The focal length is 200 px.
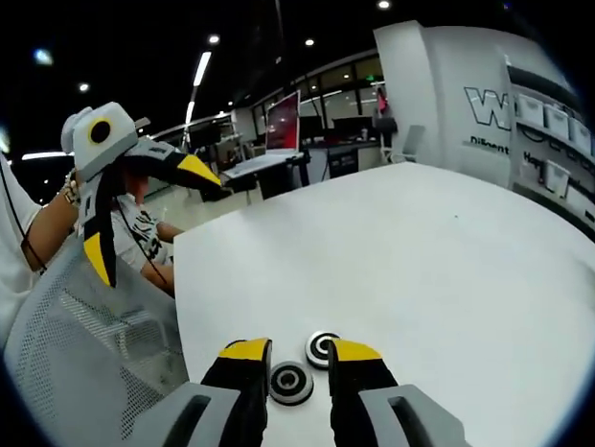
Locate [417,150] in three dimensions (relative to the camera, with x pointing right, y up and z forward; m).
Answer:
(1.276, 0.817, 1.805)

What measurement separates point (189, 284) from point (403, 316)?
33.4 cm

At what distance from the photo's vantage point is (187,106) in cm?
394.5

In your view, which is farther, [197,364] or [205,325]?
[205,325]

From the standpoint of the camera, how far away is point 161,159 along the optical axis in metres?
0.162

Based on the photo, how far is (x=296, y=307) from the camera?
0.238 meters

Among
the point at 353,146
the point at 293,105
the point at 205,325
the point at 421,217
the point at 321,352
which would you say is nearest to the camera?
the point at 321,352

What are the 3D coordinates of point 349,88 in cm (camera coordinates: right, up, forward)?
(93.3, 251.1, 305.4)

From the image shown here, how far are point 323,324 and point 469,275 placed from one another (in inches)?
9.36

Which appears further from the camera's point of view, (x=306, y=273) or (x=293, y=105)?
(x=293, y=105)

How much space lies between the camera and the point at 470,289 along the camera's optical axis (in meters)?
0.196

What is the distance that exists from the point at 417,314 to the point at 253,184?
146.90 inches

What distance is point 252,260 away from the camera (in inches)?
13.68

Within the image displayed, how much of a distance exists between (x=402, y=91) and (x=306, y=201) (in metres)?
2.228

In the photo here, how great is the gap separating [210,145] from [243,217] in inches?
145.64

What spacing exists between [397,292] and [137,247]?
68.5cm

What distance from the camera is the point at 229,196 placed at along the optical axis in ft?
12.131

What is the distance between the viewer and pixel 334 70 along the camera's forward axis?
3055 millimetres

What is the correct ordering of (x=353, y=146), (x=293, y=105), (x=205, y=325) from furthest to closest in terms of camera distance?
(x=353, y=146) > (x=293, y=105) > (x=205, y=325)

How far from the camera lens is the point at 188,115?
169.12 inches

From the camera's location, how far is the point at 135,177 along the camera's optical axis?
0.176 m

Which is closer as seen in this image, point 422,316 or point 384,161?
point 422,316

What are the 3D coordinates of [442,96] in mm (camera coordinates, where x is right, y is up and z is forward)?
(1561, 1445, 1463)
